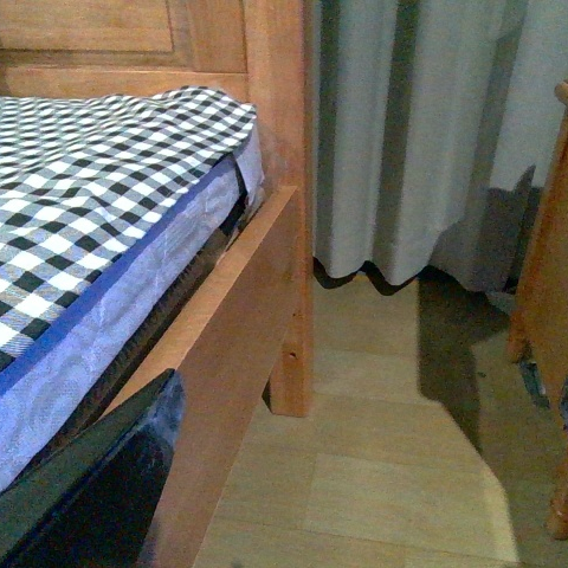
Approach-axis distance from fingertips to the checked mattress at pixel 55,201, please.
Still 167 millimetres.
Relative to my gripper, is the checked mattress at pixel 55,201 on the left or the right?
Left.
